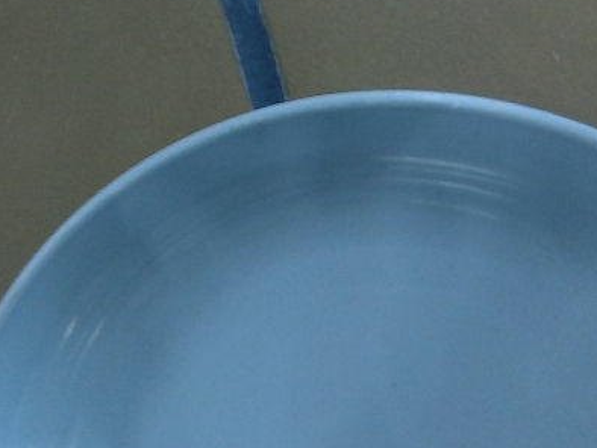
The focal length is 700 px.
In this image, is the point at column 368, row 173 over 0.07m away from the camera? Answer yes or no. Yes
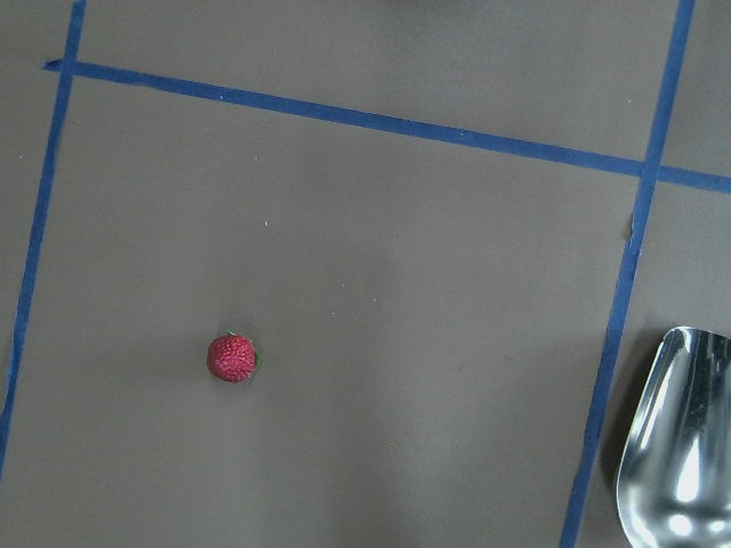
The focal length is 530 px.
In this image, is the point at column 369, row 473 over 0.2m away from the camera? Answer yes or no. Yes
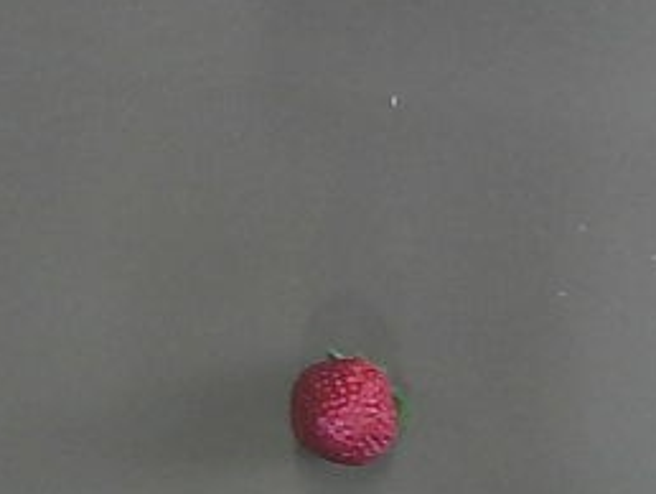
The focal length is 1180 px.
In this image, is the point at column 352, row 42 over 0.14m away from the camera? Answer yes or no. Yes
